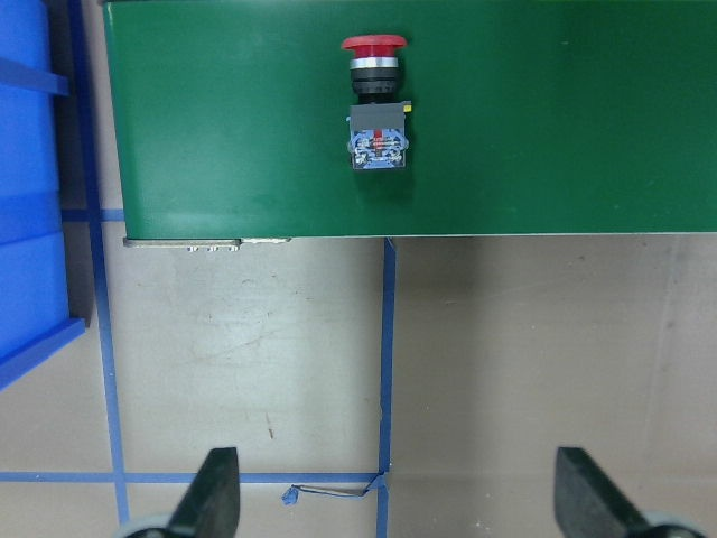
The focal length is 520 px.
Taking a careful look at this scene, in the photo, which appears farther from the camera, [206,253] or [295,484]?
[295,484]

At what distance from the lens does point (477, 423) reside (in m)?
0.465

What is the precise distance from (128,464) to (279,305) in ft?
0.673

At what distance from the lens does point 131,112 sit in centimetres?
33.6

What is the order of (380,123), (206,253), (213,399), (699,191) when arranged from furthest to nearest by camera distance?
(213,399)
(206,253)
(699,191)
(380,123)

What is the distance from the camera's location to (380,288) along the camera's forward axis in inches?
17.20

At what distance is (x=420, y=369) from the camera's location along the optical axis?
0.453m

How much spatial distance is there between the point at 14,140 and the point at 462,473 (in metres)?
0.443

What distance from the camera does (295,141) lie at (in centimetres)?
34.2

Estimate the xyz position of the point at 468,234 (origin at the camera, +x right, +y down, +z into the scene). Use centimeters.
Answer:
(7.4, -2.5, 35.6)

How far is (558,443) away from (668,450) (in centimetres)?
10.3

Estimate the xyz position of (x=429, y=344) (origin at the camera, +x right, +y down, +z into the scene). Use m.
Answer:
(0.059, 0.063, 0.448)

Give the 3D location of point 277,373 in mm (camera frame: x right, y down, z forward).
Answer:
(-73, 89, 452)

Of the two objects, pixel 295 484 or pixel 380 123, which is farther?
pixel 295 484

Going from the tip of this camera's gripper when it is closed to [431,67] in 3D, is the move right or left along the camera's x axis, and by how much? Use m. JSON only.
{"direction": "right", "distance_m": 0.033}

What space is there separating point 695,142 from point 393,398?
0.299m

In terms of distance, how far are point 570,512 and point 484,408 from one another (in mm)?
339

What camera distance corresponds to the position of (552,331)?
448mm

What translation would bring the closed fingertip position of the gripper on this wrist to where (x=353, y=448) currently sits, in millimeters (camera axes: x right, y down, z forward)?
(-20, 103, 308)

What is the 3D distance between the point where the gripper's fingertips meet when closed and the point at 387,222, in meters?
0.214

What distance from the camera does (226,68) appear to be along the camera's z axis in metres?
0.331

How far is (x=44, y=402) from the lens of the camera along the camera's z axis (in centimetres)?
45.4

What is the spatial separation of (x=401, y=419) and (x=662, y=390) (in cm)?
23.4

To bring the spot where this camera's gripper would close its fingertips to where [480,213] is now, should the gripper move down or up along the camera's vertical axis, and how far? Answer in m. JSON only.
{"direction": "up", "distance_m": 0.097}

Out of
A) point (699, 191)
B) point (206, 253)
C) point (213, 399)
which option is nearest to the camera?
point (699, 191)

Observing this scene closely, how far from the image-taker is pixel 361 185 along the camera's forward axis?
34.8 cm

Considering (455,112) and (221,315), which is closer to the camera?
(455,112)
